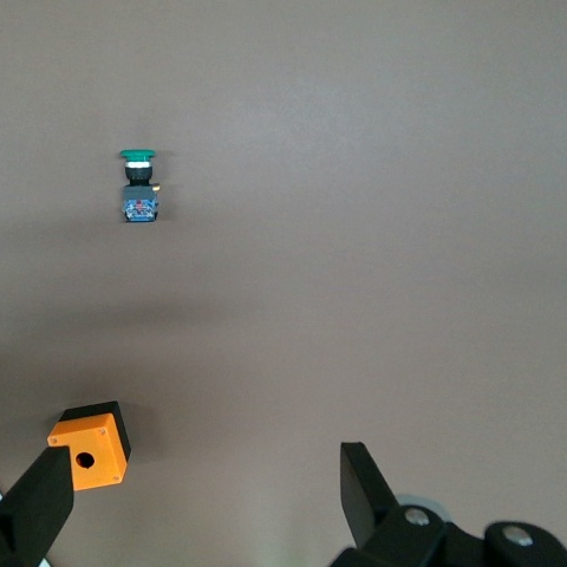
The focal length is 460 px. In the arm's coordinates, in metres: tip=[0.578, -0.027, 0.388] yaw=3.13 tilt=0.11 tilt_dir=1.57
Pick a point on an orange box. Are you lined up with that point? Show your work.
Orange box: pixel (91, 447)
Spot straight below the gripper: (223, 259)
Offset right in the image ~ -0.159 m
Offset up in the image ~ -0.211 m
Image right, in the arm's axes = (cos(yaw), sin(yaw)) = (cos(3.13), sin(3.13)) = (-1.000, 0.012)
Image up, in the arm's axes = (-sin(yaw), cos(yaw)) = (-0.012, -1.000)
Move = offset right * image right + offset up * image up = -0.159 * (-1.000, 0.012) + (-0.211) * (-0.012, -1.000) = (0.162, 0.209) m
New position = tip + move = (0.578, -0.027) + (0.162, 0.209) = (0.740, 0.182) m
Length of the move = sqrt(0.162**2 + 0.209**2) = 0.264 m
Lined up (within 0.02 m)? 0.264 >= 0.02, so no
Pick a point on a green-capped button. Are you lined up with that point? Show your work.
Green-capped button: pixel (138, 189)
Spot straight below the gripper: (223, 259)
Offset right in the image ~ -0.090 m
Offset up in the image ~ 0.084 m
Image right, in the arm's axes = (cos(yaw), sin(yaw)) = (cos(3.13), sin(3.13)) = (-1.000, 0.012)
Image up, in the arm's axes = (-sin(yaw), cos(yaw)) = (-0.012, -1.000)
Move = offset right * image right + offset up * image up = -0.090 * (-1.000, 0.012) + 0.084 * (-0.012, -1.000) = (0.089, -0.085) m
New position = tip + move = (0.578, -0.027) + (0.089, -0.085) = (0.667, -0.112) m
Length of the move = sqrt(0.089**2 + (-0.085)**2) = 0.123 m
Lined up (within 0.02 m)? 0.123 >= 0.02, so no
